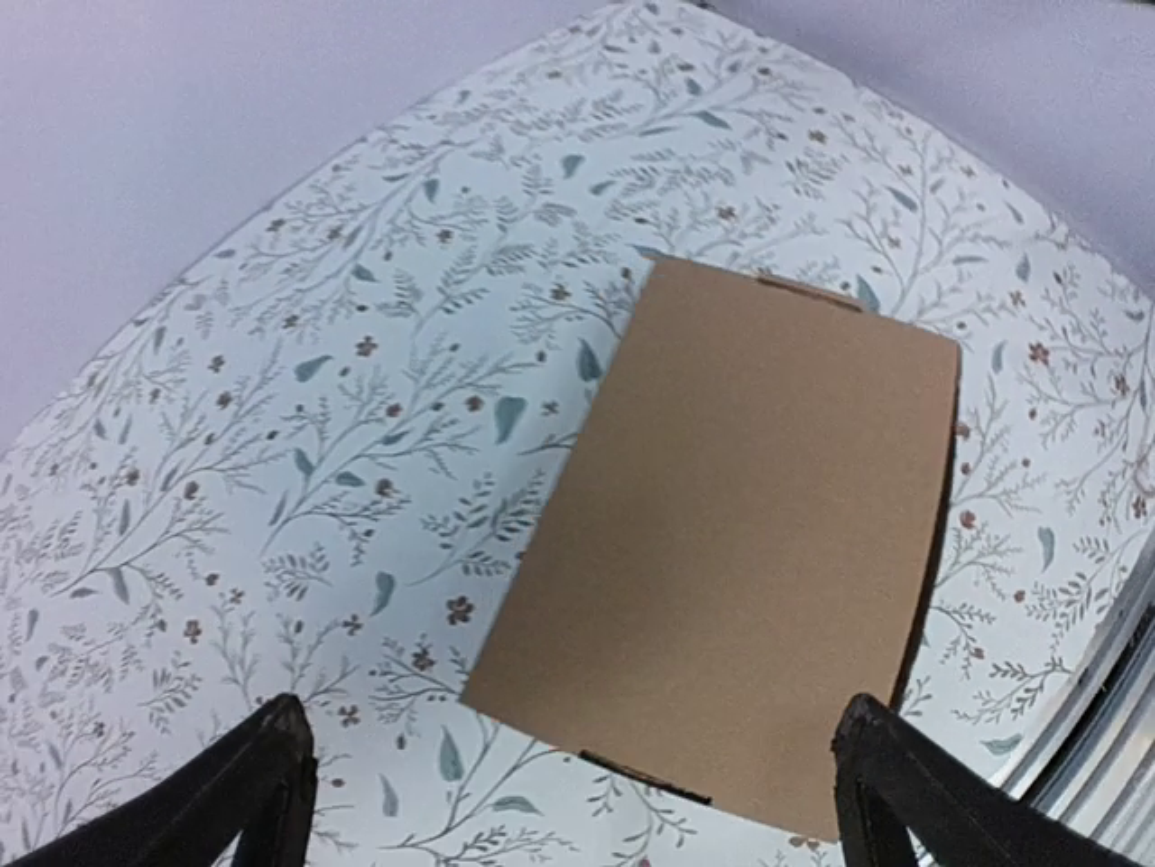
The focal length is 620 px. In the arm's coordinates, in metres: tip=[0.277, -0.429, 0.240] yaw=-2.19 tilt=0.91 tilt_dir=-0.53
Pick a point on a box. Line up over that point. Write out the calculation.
Box: pixel (731, 560)
Spot straight below the gripper: (619, 724)
Error right in the picture ≈ 0.051 m
Error up in the picture ≈ 0.070 m
Picture right, in the arm's axes = (cos(yaw), sin(yaw)) = (cos(-2.19), sin(-2.19)) = (-0.580, -0.814)
Picture up, in the arm's axes = (-sin(yaw), cos(yaw)) = (0.814, -0.580)
Move = error right × picture right + error up × picture up = 0.051 × (-0.580, -0.814) + 0.070 × (0.814, -0.580) = (0.027, -0.082) m
Target = tip + move = (0.277, -0.429) + (0.027, -0.082) = (0.304, -0.511) m
Distance to move = √(0.027² + (-0.082)²) = 0.086 m
Lined up to begin with (within 0.02 m)? 0.086 ≥ 0.02, so no
